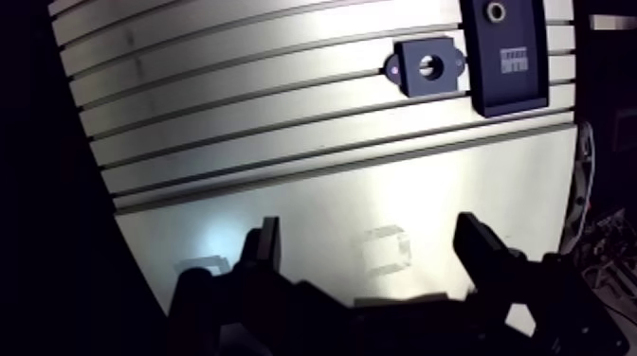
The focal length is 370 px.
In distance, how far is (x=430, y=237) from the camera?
0.576 metres

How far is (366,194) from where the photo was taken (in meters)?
0.536

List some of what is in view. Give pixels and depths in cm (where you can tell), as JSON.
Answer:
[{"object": "dark oblong tray", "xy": [507, 90], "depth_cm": 47.4}, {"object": "housing", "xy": [428, 67], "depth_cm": 46.3}, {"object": "slotted table", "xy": [284, 124], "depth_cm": 50.0}, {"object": "ring-shaped bearing", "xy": [496, 11]}]

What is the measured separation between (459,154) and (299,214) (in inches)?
10.23

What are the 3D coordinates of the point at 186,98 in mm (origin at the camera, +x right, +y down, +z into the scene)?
(-162, -114, 472)

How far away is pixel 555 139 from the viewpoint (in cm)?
50.5

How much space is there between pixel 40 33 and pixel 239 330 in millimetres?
626

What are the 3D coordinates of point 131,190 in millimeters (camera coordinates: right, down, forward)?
(-277, 14, 534)

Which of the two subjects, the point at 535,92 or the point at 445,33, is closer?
the point at 445,33

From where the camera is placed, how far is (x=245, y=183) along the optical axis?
0.529m

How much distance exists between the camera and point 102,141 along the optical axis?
1.611 ft

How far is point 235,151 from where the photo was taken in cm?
50.8

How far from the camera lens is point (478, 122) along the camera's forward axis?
0.507 meters

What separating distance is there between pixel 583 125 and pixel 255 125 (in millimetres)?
562

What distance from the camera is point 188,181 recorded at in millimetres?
528

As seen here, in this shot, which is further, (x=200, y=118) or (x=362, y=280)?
(x=362, y=280)

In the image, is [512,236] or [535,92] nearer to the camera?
[535,92]

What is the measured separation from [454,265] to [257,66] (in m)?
0.473
